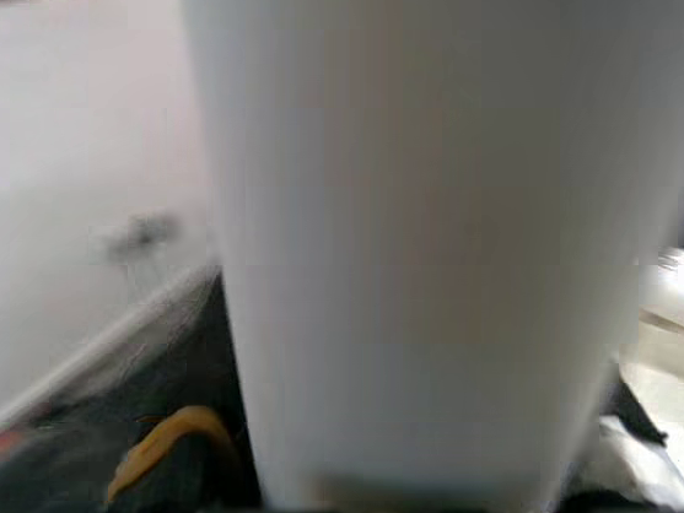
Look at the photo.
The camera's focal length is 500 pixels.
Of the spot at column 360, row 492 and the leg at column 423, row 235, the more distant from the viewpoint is the spot at column 360, row 492.
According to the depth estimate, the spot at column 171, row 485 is sixty-seven millimetres from the camera.
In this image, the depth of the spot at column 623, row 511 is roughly sixty-three millimetres.
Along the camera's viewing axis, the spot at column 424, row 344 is fifty-four millimetres out.
